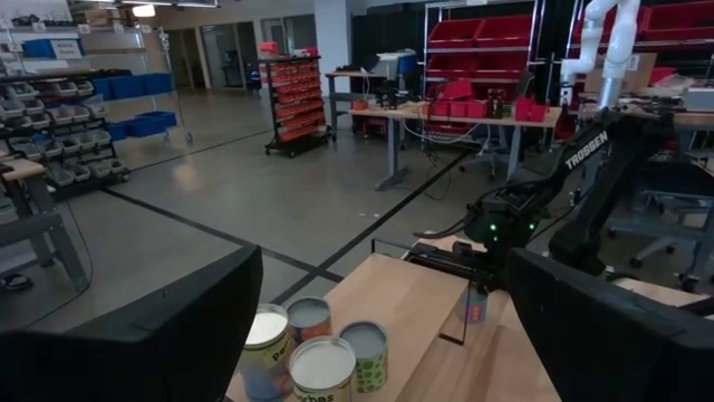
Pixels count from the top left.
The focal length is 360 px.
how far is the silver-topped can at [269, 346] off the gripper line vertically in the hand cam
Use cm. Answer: down: 22.5 cm
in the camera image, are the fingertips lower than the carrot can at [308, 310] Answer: no
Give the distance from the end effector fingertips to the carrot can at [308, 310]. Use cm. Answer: about 42.1 cm
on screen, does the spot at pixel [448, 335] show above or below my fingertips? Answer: below
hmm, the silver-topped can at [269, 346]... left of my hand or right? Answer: left
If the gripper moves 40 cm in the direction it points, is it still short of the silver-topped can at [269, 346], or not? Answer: no
